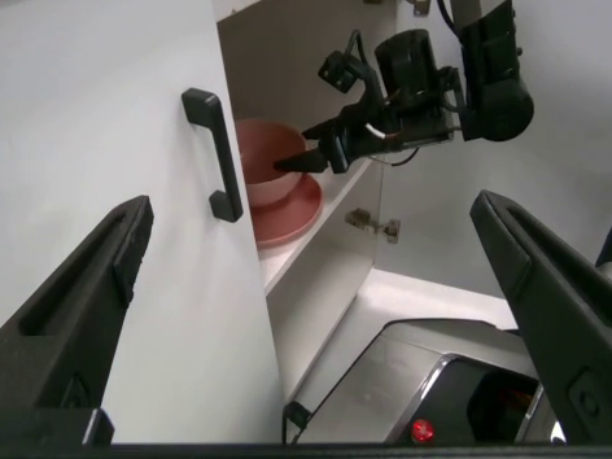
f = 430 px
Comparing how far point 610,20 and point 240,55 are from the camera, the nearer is point 610,20.
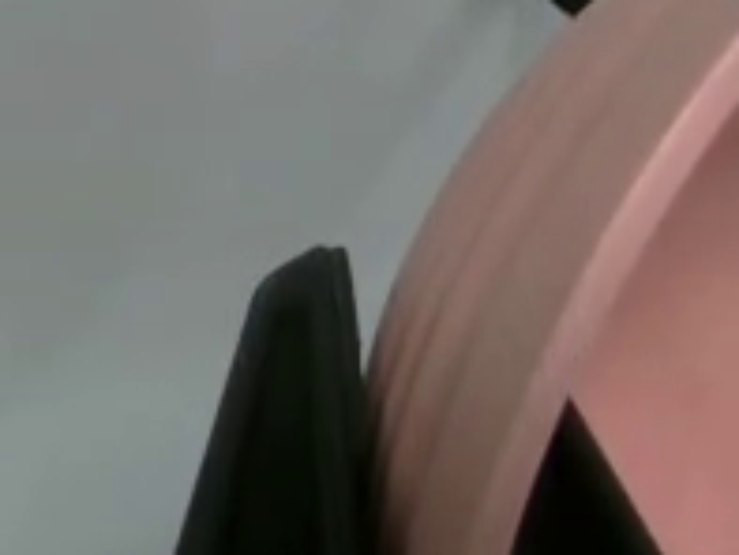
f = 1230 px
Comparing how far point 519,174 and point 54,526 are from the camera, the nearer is point 519,174.
